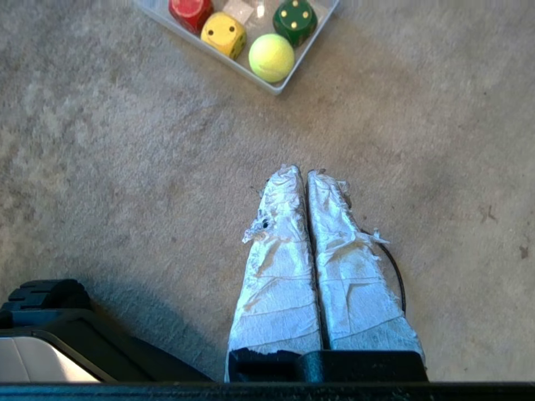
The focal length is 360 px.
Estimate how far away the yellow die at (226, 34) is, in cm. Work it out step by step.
True size ≈ 6.2 cm
Edges: (206, 20), (244, 46)
Apparent size = √((244 − 206)² + (46 − 20)²) = 46 px
Distance = focal length × true size / apparent size = 360 × 6.2 / 46 = 48.5 cm
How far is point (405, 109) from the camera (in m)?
0.551
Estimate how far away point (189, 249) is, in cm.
56.0
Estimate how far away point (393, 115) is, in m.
0.551
